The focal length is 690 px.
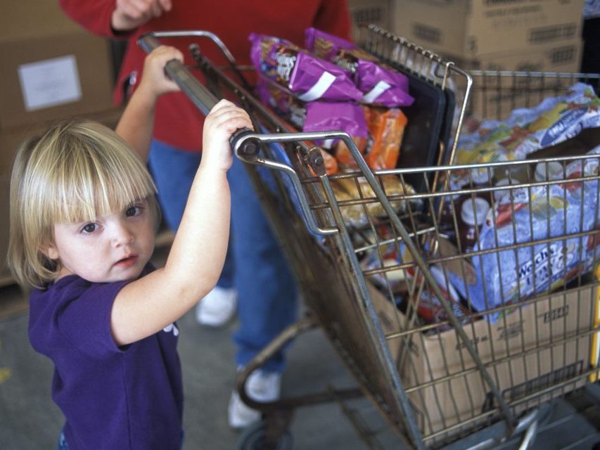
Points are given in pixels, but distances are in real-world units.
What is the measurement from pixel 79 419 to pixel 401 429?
569 mm

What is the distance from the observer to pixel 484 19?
2325mm

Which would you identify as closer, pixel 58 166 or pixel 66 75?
pixel 58 166

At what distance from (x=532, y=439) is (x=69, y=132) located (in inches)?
39.4

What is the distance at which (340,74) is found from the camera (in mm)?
1223

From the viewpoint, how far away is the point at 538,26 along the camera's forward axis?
2401mm

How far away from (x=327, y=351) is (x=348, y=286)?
1145 mm

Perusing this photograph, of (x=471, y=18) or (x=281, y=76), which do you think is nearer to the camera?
(x=281, y=76)

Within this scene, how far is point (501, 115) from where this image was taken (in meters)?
2.50

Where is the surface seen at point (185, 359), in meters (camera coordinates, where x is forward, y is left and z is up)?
(2.25, 0.37, -0.44)

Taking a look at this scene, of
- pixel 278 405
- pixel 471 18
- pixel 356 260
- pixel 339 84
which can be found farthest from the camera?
pixel 471 18

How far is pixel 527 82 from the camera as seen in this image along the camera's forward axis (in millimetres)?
1604

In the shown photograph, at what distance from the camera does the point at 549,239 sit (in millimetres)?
1197

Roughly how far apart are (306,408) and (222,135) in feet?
4.21

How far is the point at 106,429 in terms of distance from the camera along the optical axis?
1.17 metres

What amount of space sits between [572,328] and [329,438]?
2.66 feet

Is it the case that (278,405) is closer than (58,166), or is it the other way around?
(58,166)

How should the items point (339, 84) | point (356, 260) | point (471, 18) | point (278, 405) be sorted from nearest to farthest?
point (356, 260) < point (339, 84) < point (278, 405) < point (471, 18)

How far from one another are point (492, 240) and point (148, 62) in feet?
2.43

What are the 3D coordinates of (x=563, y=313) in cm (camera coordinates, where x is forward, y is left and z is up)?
(131, -50, -17)

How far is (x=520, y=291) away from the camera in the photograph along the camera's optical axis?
124 centimetres

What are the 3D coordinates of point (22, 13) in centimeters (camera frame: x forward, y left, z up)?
(238, 95, 73)

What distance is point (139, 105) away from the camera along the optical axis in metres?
1.41
